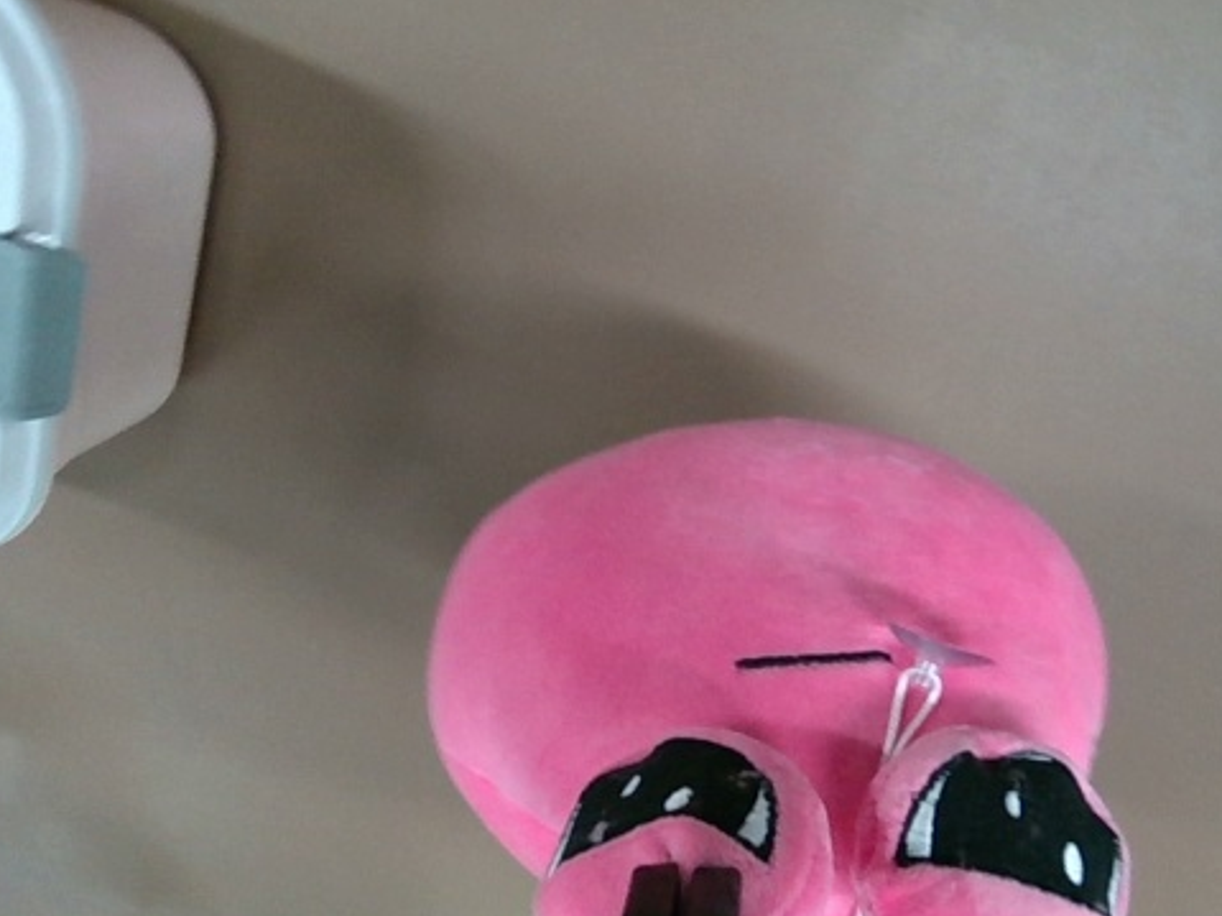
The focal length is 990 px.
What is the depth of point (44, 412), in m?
0.365
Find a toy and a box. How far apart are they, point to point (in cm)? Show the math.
Toy: at (771, 608), depth: about 21.7 cm
Box: at (34, 202), depth: about 33.5 cm
Gap in the image plane: about 28.4 cm
Depth gap = 33.5 - 21.7 = 11.8 cm
Straight-line distance = sqrt(gap in the image plane^2 + depth gap^2) = sqrt(28.4^2 + 11.8^2) = 30.8 cm
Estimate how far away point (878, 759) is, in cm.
20.0
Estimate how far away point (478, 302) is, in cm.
48.9
